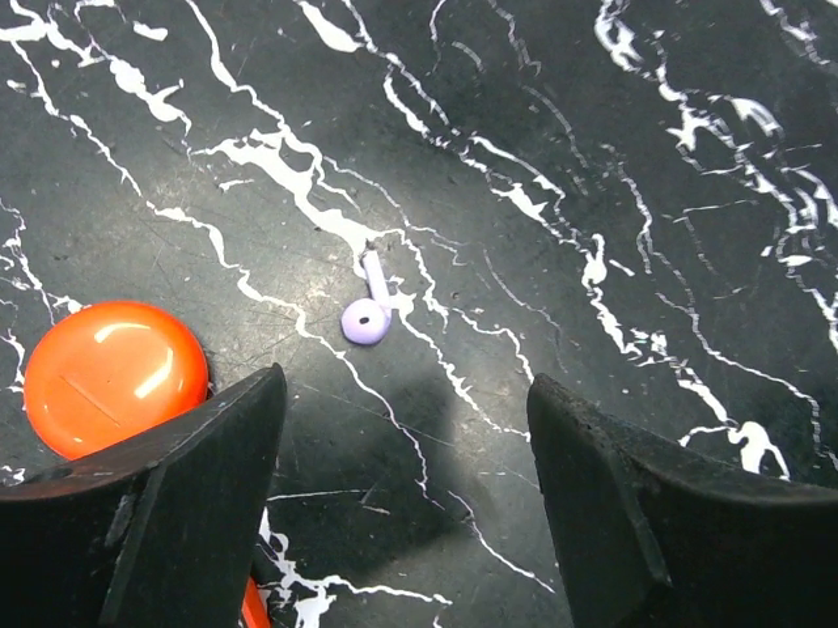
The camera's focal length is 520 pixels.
remaining end effector advance to the lavender earbud?
30 mm.
how much left or right till im lined up with the lavender earbud
Left: 14 mm.
